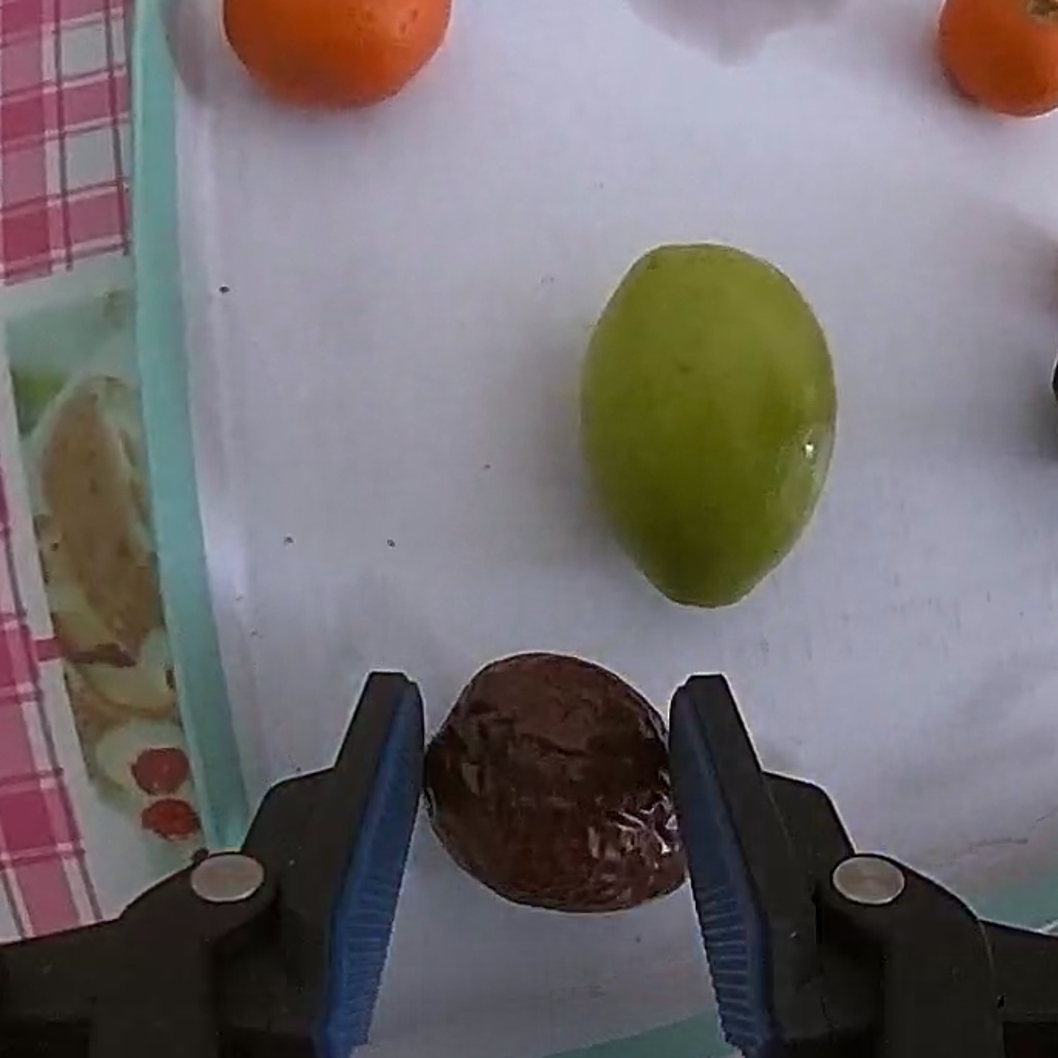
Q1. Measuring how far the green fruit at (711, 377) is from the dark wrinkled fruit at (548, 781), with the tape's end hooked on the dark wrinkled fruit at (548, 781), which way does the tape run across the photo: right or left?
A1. right

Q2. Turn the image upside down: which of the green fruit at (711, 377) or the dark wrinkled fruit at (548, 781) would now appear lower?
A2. the green fruit

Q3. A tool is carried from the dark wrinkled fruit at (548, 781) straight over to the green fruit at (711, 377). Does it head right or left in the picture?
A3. right

